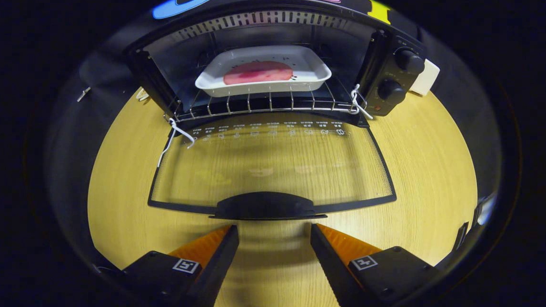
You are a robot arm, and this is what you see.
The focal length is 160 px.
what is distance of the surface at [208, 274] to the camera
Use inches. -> I'd say 2.2 in.
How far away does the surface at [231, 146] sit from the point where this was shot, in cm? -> Somewhere near 21.3 cm.
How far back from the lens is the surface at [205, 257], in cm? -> I'd estimate 7.8 cm.
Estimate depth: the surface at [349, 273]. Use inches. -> Looks like 2.1 in.
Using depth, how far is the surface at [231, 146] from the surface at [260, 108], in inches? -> Looks like 2.9 in.
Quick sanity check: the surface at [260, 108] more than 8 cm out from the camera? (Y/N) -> Y
